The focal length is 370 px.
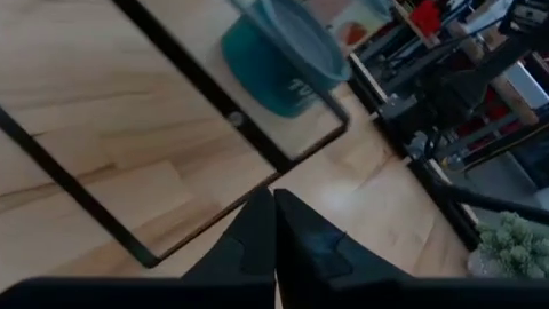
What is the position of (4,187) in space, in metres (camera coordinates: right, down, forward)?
(-0.171, 0.021, 0.220)

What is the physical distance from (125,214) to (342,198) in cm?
31.7

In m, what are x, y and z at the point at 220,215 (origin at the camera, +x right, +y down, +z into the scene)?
(-0.050, 0.055, 0.334)

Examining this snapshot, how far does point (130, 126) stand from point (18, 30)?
0.392 ft

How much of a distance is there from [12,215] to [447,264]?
0.634 m

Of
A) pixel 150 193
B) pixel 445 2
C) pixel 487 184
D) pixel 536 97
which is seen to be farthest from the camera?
pixel 487 184

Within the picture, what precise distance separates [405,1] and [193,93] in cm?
313.0

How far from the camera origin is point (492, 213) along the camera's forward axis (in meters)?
0.762

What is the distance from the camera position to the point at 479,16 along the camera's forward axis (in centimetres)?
250.8

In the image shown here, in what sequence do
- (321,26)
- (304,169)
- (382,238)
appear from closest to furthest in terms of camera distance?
(321,26) < (304,169) < (382,238)

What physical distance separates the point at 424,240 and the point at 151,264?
0.499 meters

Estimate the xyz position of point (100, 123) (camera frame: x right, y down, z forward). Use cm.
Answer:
(-14.5, -2.6, 29.5)

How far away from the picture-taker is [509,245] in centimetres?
61.7

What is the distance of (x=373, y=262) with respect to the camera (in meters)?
0.067

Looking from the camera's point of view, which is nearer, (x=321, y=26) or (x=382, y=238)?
(x=321, y=26)

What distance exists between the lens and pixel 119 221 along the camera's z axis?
264 millimetres

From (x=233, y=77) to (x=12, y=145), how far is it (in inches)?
6.62

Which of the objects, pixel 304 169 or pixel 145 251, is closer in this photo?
pixel 145 251

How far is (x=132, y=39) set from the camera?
376 mm

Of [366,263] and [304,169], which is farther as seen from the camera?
[304,169]

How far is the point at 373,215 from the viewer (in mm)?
549

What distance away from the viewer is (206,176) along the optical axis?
0.350m

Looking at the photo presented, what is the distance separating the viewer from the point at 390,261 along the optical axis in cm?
51.4
